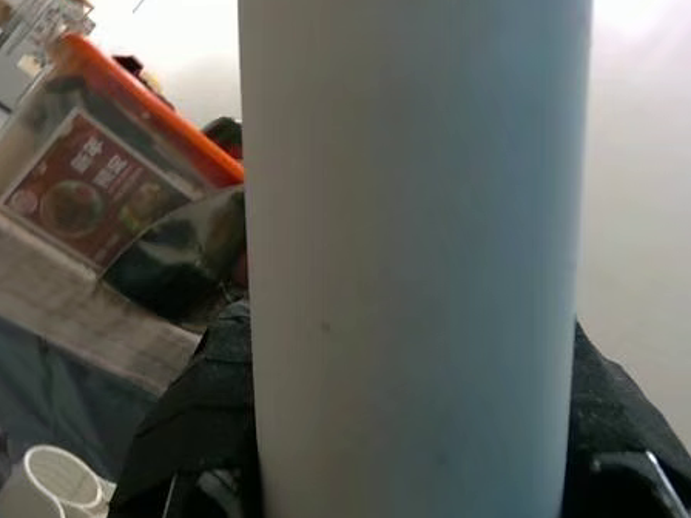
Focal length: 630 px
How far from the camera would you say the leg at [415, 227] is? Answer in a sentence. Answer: The camera is separated from the leg at [415, 227] by 0.055 m.
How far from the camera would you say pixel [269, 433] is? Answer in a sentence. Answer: The camera is separated from pixel [269, 433] by 0.061 m.
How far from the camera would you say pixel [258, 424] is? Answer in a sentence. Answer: The camera is separated from pixel [258, 424] by 0.063 m.
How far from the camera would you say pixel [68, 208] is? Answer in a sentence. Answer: The camera is separated from pixel [68, 208] by 0.977 m.
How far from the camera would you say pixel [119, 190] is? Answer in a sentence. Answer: The camera is separated from pixel [119, 190] by 0.999 m.
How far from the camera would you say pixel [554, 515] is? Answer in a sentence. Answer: The camera is separated from pixel [554, 515] by 0.062 m.
